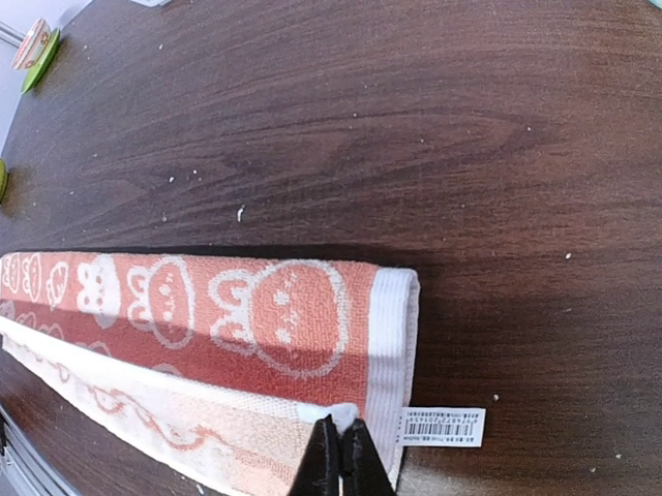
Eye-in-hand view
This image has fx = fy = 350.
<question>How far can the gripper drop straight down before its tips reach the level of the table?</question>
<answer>4.4 centimeters</answer>
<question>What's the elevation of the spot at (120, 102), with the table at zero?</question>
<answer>0.0 centimeters</answer>
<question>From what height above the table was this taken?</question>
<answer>13.8 centimeters</answer>
